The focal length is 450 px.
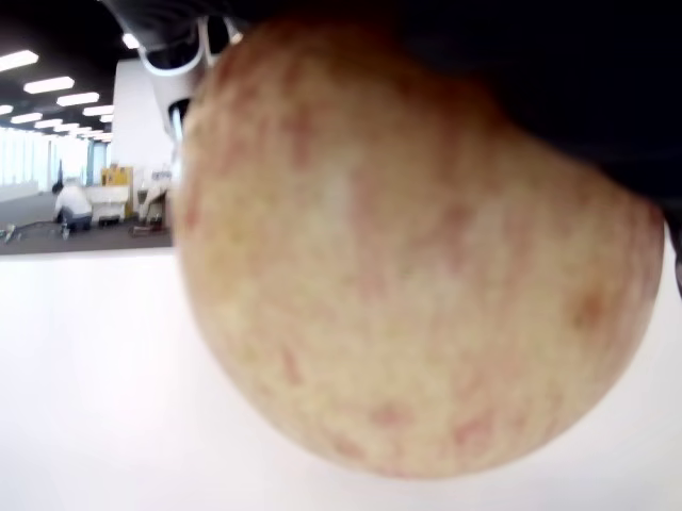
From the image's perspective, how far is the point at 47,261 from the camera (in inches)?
17.63

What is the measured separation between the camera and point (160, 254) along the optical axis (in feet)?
1.561

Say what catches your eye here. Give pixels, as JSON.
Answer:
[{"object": "apple", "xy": [405, 257]}]
